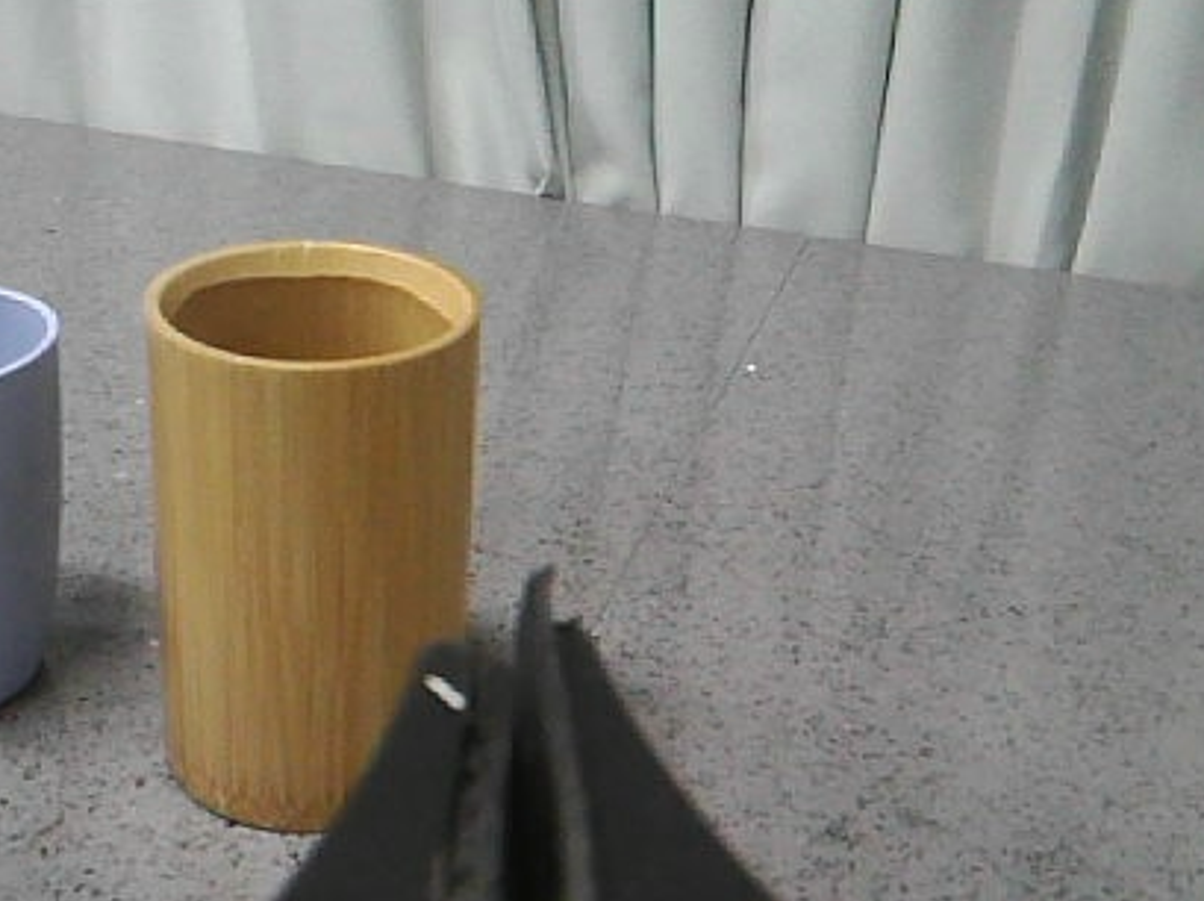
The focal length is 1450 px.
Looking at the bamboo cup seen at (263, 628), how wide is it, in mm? about 76 millimetres
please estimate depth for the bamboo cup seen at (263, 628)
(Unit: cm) about 34.2 centimetres
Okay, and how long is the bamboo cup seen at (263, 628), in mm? about 150 millimetres
